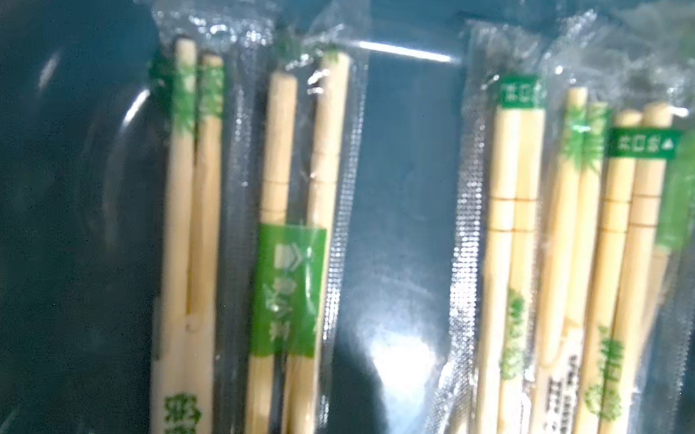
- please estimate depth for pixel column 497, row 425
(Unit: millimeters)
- Approximately 100 mm.
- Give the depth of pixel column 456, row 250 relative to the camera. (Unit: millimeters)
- Approximately 94 mm.
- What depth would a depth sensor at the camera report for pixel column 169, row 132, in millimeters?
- Approximately 76 mm.
